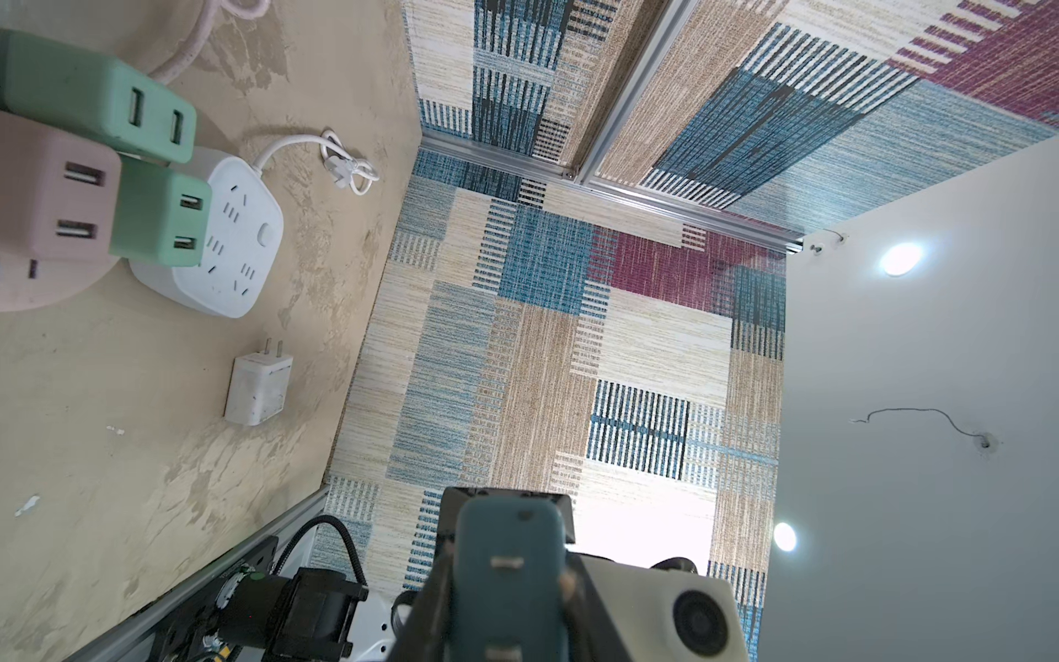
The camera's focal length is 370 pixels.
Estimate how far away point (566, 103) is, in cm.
69.5
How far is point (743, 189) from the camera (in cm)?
78.5
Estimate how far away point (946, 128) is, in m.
0.54
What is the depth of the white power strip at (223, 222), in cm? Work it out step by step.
Physical size ~ 10.1 cm
Edge pixels: (180, 302), (252, 170)
Size in the image = sqrt((252 - 180)**2 + (302 - 170)**2) = 150 px
Distance from the camera = focal length * physical size / size in the image = 370 * 10.1 / 150 = 24.9 cm
